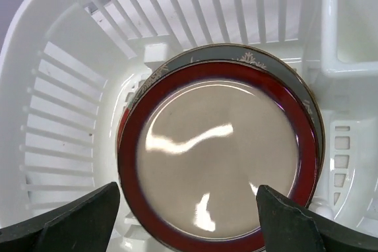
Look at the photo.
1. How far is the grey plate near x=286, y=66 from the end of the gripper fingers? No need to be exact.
about 178 mm
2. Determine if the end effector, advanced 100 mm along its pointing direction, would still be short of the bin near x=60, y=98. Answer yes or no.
yes
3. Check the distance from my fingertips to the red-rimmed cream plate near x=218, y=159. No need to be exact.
about 117 mm
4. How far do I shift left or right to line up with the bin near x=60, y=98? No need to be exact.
left: 168 mm
